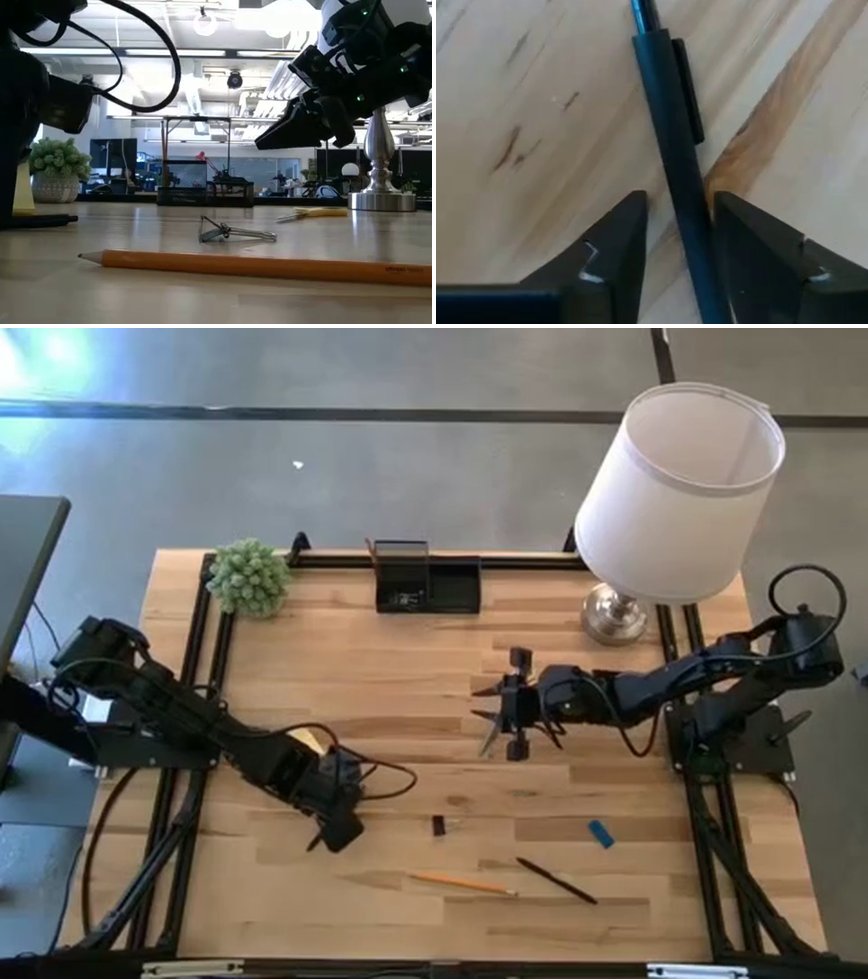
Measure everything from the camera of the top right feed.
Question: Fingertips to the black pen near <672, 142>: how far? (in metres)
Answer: 0.023 m.

